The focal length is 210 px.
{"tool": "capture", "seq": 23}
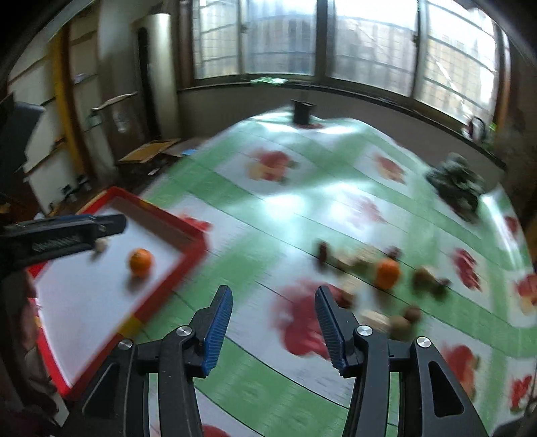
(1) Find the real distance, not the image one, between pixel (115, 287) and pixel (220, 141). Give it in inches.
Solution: around 13.7 in
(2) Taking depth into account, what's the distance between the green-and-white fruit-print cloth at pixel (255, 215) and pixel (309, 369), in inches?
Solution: around 8.6 in
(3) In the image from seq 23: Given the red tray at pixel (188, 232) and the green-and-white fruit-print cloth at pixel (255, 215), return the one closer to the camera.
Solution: the red tray
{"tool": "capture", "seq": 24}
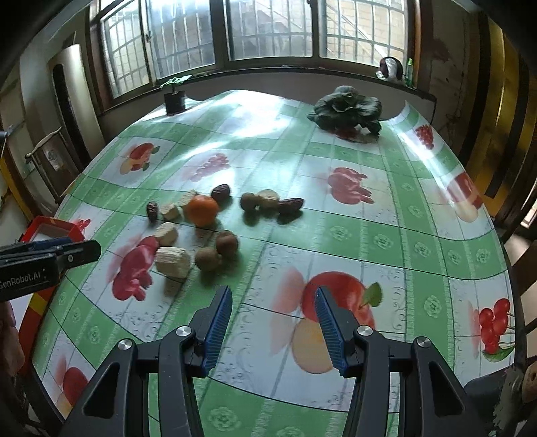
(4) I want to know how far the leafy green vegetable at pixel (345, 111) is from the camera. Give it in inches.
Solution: around 14.4 in
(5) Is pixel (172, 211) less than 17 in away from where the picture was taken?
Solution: yes
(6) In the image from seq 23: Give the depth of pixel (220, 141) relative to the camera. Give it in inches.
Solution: around 15.9 in
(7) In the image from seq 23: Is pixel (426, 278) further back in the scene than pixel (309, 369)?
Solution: yes
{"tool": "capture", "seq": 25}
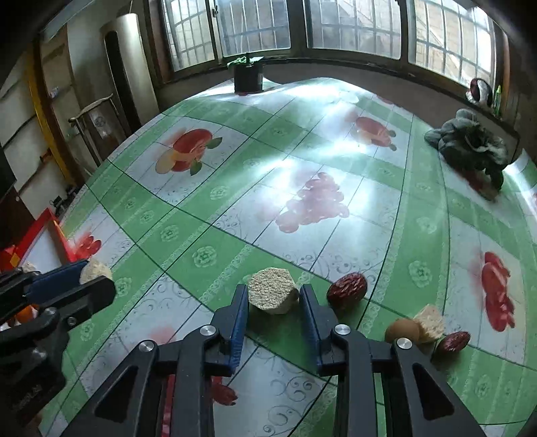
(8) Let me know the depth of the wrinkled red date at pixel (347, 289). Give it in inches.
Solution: around 4.4 in
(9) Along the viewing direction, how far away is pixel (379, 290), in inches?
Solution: around 4.9 in
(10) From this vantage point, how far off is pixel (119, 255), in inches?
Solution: around 6.6 in
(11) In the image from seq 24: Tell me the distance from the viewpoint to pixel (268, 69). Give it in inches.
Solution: around 36.5 in
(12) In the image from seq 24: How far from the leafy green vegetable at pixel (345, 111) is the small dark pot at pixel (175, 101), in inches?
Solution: around 17.1 in
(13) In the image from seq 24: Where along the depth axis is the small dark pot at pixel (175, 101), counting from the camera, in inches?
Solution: around 16.6 in
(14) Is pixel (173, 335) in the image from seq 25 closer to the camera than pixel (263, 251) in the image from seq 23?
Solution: yes
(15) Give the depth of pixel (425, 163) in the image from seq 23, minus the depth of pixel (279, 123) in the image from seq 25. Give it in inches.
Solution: 7.3 in
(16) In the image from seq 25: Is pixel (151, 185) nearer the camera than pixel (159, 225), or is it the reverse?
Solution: pixel (159, 225)
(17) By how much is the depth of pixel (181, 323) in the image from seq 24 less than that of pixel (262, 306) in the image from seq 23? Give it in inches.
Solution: 1.9 in
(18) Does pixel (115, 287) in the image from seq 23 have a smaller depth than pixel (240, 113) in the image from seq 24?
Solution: yes
